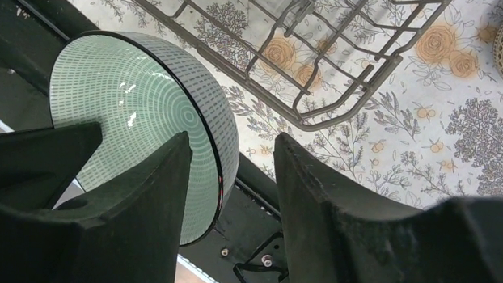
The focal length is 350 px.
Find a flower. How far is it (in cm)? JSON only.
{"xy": [435, 44], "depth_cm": 37.5}
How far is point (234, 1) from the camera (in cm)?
36.5
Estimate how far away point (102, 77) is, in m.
0.19
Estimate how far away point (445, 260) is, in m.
0.03
